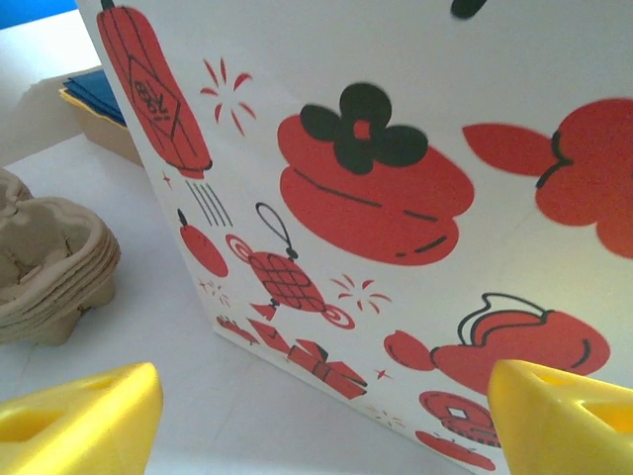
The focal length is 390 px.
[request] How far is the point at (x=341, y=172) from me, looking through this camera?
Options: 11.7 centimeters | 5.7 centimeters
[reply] 11.7 centimeters
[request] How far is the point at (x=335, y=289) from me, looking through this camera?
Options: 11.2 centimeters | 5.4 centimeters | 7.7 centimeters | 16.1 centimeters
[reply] 16.1 centimeters
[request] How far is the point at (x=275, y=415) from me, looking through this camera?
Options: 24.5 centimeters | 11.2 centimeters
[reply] 24.5 centimeters
